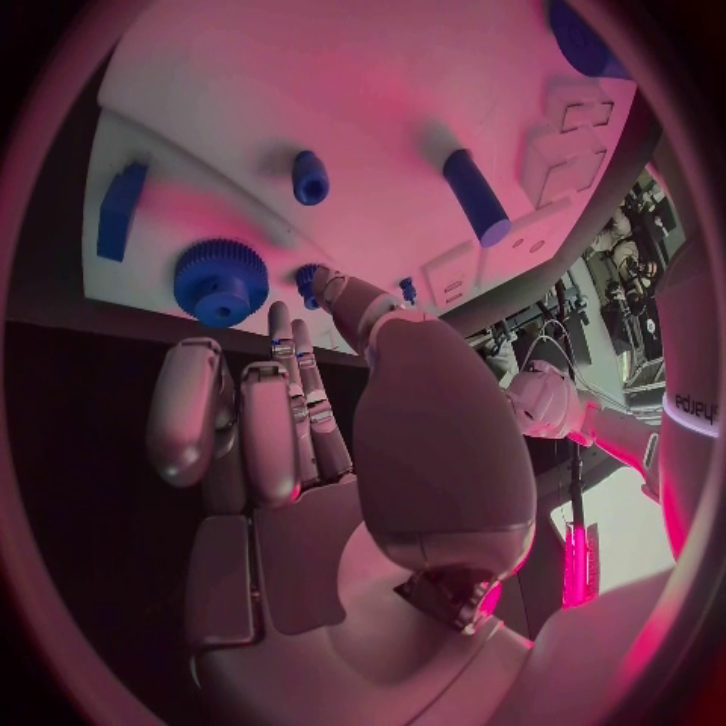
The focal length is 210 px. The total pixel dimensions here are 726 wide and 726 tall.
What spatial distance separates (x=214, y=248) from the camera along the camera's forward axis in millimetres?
88

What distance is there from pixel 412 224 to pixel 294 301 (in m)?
0.109

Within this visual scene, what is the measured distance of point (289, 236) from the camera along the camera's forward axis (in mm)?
110

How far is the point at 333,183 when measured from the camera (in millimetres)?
85

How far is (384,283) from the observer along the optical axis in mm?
196

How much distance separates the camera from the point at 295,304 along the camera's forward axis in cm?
17.7

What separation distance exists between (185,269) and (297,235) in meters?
0.068

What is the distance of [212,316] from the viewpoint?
4.35 inches

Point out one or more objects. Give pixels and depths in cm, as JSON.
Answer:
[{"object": "blue toothed gear", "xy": [221, 282], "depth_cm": 9.8}]

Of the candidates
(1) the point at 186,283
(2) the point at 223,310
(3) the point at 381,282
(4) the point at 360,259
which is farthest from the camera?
(3) the point at 381,282

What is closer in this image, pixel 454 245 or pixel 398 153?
pixel 398 153

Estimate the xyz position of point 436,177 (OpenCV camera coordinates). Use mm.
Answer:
(44, -82, 90)

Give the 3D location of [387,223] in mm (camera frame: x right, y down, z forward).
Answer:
(20, -74, 122)

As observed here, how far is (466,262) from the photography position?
0.602ft

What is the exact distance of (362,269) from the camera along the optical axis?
0.165 m

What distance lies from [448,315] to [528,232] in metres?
0.207

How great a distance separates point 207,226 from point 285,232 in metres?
0.044

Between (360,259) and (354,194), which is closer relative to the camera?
(354,194)
